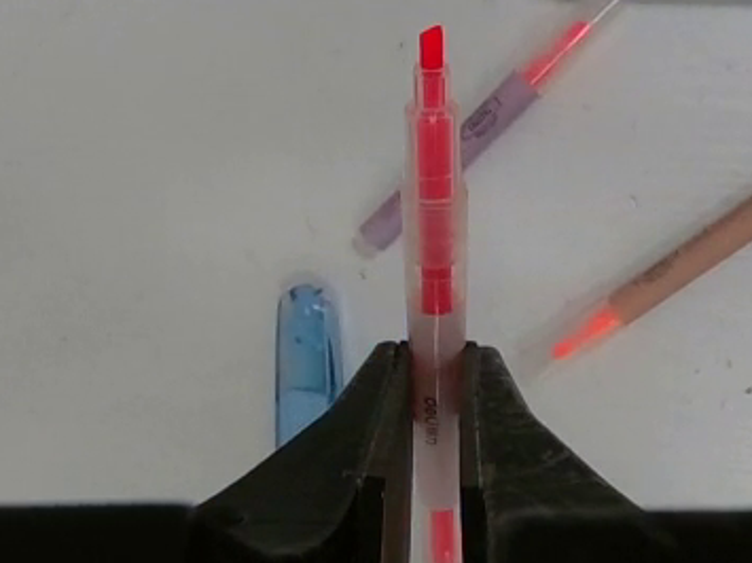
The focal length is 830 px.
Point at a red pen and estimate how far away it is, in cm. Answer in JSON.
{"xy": [435, 189], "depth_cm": 12.3}
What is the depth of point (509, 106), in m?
0.267
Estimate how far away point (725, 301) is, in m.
0.269
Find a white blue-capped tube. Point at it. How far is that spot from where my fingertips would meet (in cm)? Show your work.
Where the fingertips would meet: at (443, 360), depth: about 14.9 cm
White blue-capped tube: at (308, 312), depth: about 29.2 cm
Forward = object depth - fingertip depth = 29.2 - 14.9 = 14.3 cm
Right of the fingertips: about -5.3 cm
Down from the fingertips: about -0.2 cm
Distance = sqrt(forward^2 + right^2 + down^2) = sqrt(14.3^2 + (-5.3)^2 + (-0.2)^2) = 15.3 cm
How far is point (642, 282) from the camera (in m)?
0.270
